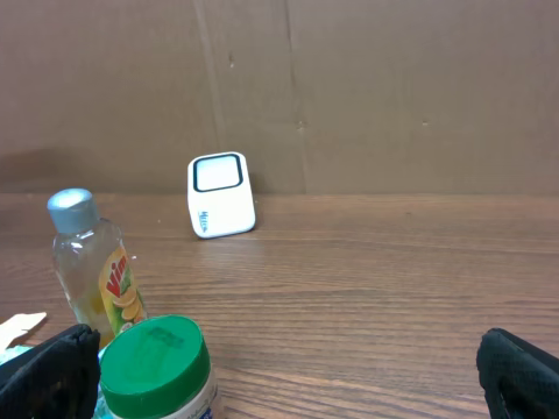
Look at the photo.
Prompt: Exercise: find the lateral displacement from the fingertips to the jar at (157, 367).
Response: The TCP must translate sideways to align with the jar at (157, 367), by 0.086 metres to the left.

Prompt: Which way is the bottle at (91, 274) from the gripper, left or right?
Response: Measured against the claw, the bottle at (91, 274) lies left.

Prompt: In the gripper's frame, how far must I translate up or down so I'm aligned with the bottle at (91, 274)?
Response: The up/down move of the end effector in its own frame that lines it up with the bottle at (91, 274) is 0.095 metres down.

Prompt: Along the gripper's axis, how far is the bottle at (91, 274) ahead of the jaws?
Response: To be level with the bottle at (91, 274), the gripper must still advance 0.168 metres.

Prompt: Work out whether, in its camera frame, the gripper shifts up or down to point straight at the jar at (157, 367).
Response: In the gripper's camera frame, the direction toward the jar at (157, 367) is down.

